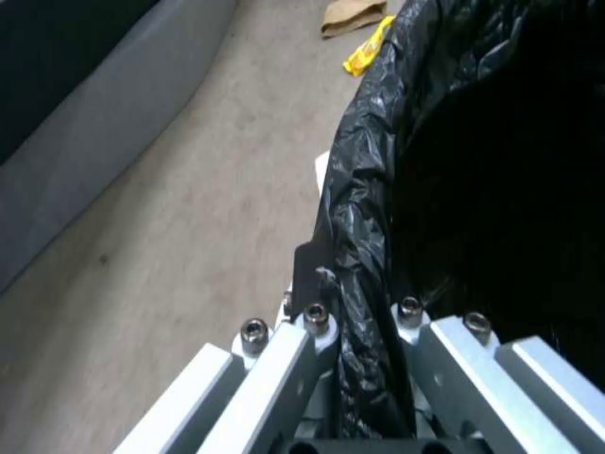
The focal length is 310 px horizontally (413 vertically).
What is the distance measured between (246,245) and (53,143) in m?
0.38

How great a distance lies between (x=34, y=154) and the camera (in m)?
0.55

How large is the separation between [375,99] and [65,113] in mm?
649

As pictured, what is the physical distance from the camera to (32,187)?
0.57 m

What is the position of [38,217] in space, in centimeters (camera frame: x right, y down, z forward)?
(-51.0, -2.1, 59.6)

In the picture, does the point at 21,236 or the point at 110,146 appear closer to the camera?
the point at 21,236

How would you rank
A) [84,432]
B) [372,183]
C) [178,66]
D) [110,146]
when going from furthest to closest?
[178,66]
[110,146]
[84,432]
[372,183]

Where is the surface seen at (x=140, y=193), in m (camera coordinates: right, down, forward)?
(-0.359, -0.062, 0.688)

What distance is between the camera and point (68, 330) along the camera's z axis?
54.0cm

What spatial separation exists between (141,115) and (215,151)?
18.0 centimetres

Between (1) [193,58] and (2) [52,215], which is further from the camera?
(1) [193,58]

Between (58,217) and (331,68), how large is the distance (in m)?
0.69

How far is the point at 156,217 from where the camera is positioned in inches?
25.34

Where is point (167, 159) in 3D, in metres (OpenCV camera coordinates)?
(-0.316, -0.128, 0.733)

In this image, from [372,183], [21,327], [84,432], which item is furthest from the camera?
[21,327]

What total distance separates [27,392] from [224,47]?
81.8 cm

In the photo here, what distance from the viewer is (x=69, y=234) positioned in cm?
65.0

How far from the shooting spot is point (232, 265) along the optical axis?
0.56 meters

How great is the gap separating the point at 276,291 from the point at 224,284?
9.5 cm

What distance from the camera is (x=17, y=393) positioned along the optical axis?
0.49 metres

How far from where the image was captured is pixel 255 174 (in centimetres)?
66.5

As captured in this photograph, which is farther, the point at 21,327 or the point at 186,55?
the point at 186,55

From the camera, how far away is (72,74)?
54.6 cm
